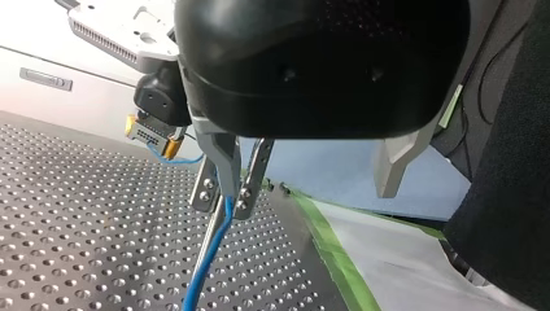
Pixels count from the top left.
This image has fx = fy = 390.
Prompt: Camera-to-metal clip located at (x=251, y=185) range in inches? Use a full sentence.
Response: From the viewpoint of this photo, the metal clip located at (x=251, y=185) is 7.9 inches away.

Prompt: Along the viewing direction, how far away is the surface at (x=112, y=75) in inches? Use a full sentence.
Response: From the look of it, the surface at (x=112, y=75) is 39.7 inches from the camera.

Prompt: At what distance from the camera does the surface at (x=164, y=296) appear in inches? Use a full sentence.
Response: Seen from the camera, the surface at (x=164, y=296) lies at a depth of 11.5 inches.

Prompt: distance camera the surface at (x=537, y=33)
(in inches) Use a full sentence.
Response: From where the picture was taken, the surface at (x=537, y=33) is about 26.5 inches away.

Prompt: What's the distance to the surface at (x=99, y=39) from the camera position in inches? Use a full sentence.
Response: The estimated depth of the surface at (x=99, y=39) from the camera is 13.3 inches.

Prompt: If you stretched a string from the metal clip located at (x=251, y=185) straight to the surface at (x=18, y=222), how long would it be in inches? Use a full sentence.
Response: The metal clip located at (x=251, y=185) and the surface at (x=18, y=222) are 9.2 inches apart.

